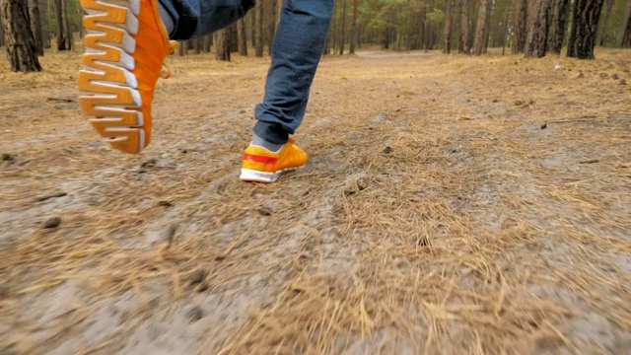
### How far should the jaws open to grab the orange sneaker located at column 271, row 163 in meters?
0.10 m.

### Depth of the white midsole located at column 263, row 175 from the viewer in meters?
1.39 m.

